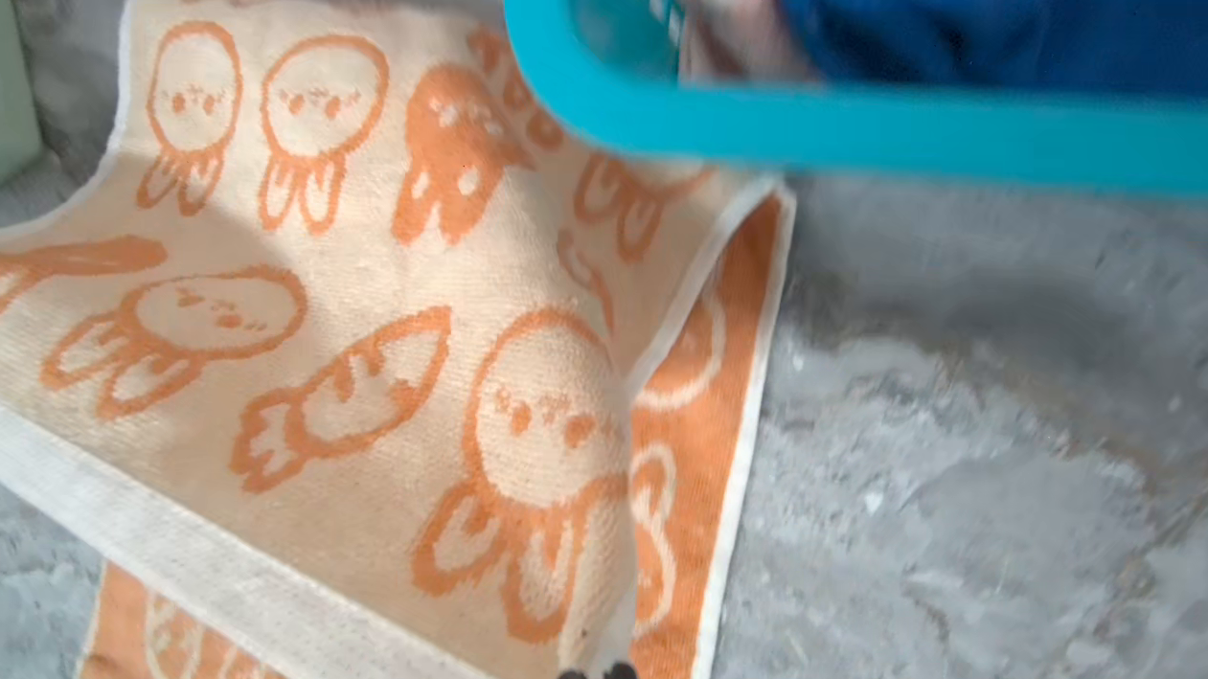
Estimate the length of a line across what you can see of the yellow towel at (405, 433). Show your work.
Real size ≈ 25.8 cm
Edge pixels: (5, 230), (721, 593)
Size in pixels = √((721 - 5)² + (593 - 230)²) = 803 px
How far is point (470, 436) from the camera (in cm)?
15.6
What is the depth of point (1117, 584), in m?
0.18
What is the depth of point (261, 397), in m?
0.17
